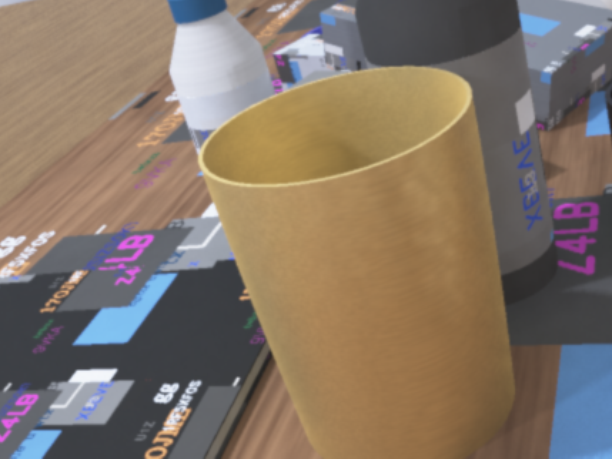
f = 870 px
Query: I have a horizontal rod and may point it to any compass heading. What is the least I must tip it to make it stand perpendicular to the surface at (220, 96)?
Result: 1 deg
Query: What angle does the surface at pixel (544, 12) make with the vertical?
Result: 78 deg
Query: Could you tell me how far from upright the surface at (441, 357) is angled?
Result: 3 deg
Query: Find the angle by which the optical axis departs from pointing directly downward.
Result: 63 deg
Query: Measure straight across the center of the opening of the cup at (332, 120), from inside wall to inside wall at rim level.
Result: 9 centimeters
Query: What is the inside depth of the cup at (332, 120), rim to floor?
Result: 11 centimeters
